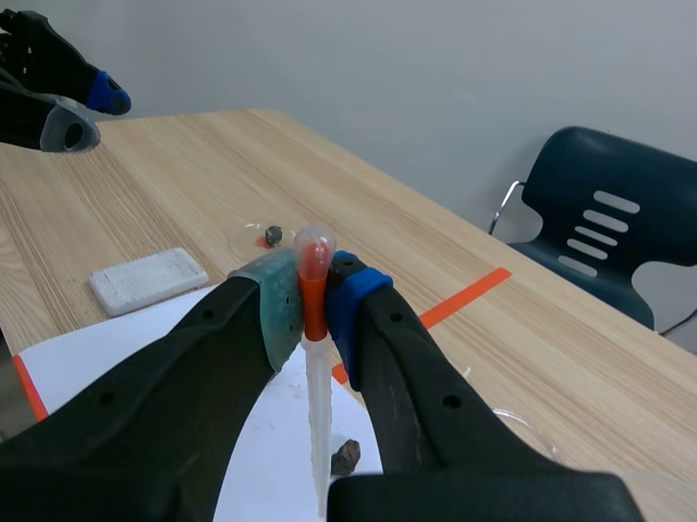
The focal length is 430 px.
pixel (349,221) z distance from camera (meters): 0.63
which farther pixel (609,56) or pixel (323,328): pixel (609,56)
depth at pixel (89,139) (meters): 0.25
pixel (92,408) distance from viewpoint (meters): 0.06
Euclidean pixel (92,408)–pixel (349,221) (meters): 0.57
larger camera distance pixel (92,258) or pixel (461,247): pixel (461,247)
